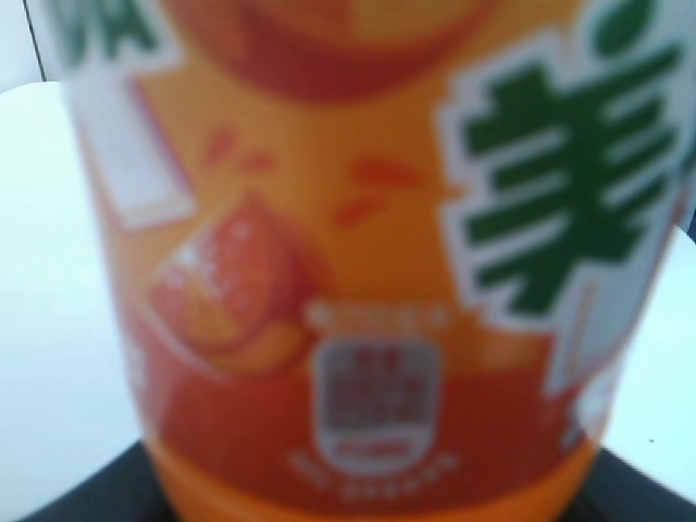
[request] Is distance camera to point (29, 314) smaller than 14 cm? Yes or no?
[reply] No
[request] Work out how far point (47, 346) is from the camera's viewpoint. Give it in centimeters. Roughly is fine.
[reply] About 22 cm
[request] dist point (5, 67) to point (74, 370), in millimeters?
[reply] About 308 mm
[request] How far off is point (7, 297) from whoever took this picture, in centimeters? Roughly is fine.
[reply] About 23 cm
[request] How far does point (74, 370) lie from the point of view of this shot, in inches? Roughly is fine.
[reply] About 8 in
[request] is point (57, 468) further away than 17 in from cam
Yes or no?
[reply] No
